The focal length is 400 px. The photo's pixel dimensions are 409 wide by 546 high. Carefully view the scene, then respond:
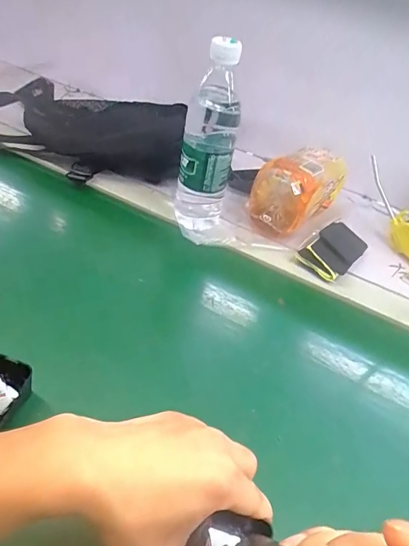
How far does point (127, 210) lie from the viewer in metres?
0.55

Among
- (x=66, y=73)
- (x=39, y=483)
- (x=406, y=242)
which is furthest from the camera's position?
(x=66, y=73)

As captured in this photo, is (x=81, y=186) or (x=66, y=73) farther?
(x=66, y=73)

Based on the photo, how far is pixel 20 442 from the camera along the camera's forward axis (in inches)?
8.73

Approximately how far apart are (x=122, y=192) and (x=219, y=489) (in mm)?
469

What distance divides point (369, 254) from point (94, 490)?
0.48 meters

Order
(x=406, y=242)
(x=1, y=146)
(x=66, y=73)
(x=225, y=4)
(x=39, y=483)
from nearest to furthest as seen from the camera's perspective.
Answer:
(x=39, y=483) → (x=225, y=4) → (x=406, y=242) → (x=1, y=146) → (x=66, y=73)

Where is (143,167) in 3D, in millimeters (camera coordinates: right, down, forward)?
(-97, -168, 634)

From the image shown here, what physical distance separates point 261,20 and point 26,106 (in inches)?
17.03

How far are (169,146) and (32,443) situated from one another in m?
0.50

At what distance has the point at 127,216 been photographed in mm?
546

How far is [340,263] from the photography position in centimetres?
52.3

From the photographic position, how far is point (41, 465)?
20.9 cm

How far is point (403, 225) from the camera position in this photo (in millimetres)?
560

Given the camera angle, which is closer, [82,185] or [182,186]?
[182,186]

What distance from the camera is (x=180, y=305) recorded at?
0.59 m

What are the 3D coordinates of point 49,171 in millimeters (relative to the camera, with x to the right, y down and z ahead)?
(-238, -155, 608)

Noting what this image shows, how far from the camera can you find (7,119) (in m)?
0.69

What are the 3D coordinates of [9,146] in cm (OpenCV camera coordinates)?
(-30.5, -19.9, 62.2)

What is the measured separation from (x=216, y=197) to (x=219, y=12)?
0.23 m

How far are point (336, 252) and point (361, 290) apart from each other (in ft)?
0.20

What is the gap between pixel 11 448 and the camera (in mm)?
218

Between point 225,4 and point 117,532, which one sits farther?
point 225,4
